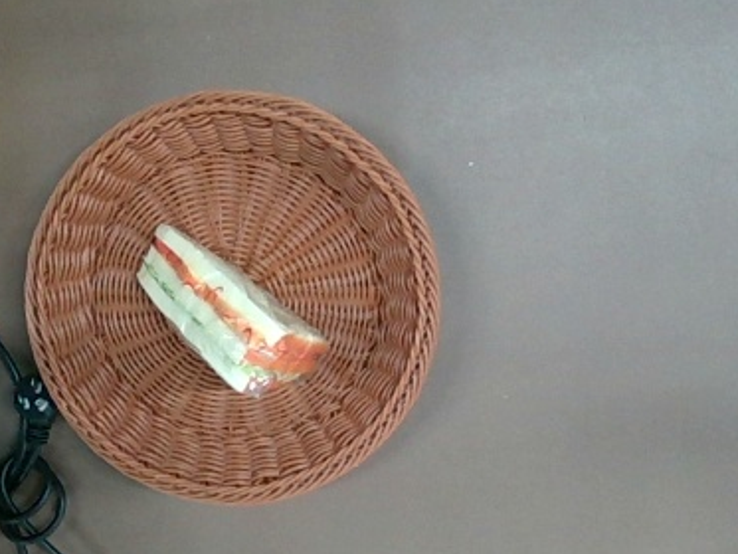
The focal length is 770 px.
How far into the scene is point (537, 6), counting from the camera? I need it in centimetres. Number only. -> 58.5
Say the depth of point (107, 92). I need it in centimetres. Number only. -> 56.3
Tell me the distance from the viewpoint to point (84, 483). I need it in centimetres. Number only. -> 58.9
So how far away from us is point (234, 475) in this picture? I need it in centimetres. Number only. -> 55.6
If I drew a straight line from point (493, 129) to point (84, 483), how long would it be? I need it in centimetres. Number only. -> 42.1
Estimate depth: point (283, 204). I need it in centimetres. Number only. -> 56.5
